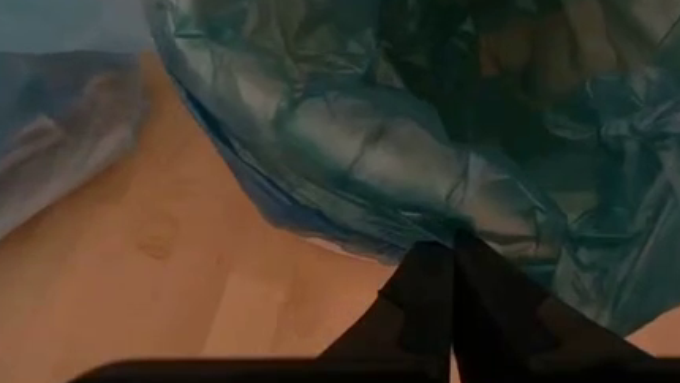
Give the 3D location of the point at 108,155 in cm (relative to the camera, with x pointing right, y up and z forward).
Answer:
(-15.5, 2.5, 36.7)

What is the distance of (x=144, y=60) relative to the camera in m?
0.409

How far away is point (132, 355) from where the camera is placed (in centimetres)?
37.0

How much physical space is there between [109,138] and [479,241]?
325mm

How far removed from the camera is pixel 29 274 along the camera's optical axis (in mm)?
374

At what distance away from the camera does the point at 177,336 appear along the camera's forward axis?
0.376m

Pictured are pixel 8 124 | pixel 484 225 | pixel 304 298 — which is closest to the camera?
pixel 484 225

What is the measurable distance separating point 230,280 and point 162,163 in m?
0.100

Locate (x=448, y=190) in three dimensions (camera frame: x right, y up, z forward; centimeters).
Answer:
(2.1, 0.0, 9.7)

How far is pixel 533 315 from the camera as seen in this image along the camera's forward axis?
0.216 feet

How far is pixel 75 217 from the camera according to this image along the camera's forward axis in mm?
384

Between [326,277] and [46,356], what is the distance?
0.187m

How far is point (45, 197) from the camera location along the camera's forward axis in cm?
35.1

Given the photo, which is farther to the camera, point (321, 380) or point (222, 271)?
point (222, 271)

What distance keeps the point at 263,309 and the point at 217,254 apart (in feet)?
0.171

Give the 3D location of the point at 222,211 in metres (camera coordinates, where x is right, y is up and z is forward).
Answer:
(-0.086, -0.014, 0.396)

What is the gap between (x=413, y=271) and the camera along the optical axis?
8.3 cm

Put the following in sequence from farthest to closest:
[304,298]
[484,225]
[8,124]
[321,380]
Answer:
1. [304,298]
2. [8,124]
3. [484,225]
4. [321,380]

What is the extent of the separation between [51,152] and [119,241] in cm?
7.8

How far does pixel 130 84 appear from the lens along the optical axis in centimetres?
37.0

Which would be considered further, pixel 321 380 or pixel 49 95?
pixel 49 95

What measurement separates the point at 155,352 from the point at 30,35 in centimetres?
21.3

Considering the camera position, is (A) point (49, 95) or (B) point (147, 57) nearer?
(A) point (49, 95)
